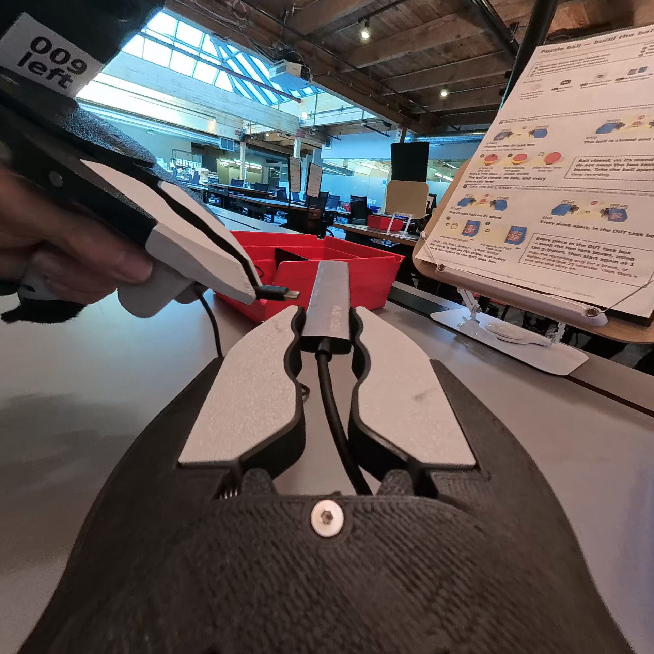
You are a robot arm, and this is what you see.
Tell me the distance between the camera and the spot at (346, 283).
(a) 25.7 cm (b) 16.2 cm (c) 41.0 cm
(b) 16.2 cm
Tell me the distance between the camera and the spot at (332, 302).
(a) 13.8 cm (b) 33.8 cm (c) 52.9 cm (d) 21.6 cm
(a) 13.8 cm
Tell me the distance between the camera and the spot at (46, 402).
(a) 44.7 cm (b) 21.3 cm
(b) 21.3 cm
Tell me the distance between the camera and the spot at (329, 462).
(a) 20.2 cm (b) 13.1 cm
(a) 20.2 cm
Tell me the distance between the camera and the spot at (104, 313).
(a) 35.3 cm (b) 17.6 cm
(a) 35.3 cm
